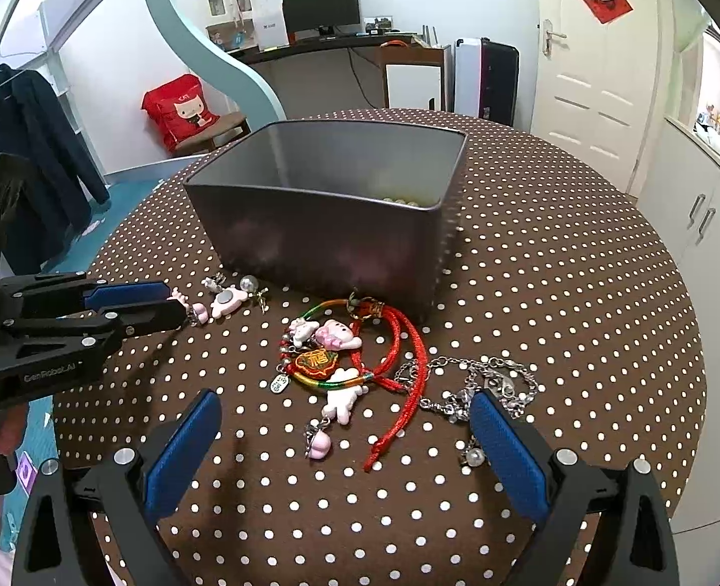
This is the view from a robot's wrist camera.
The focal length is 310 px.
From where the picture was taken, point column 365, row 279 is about 6 in away.
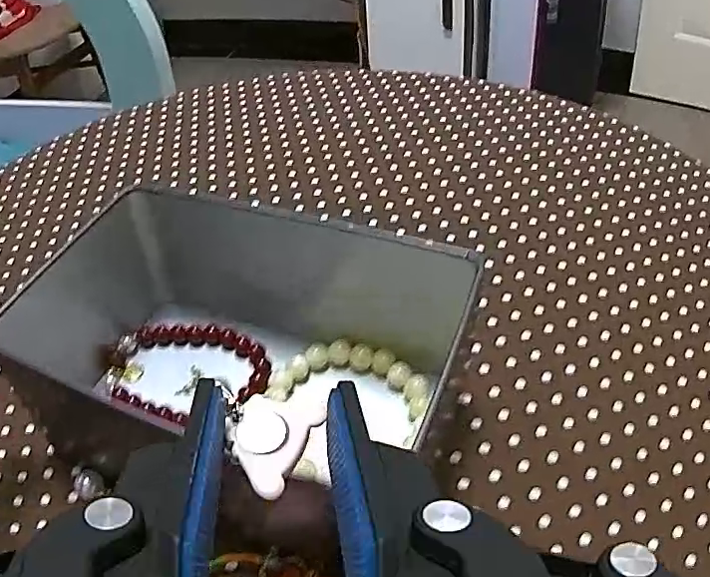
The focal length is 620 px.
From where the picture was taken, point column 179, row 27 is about 92 in away.
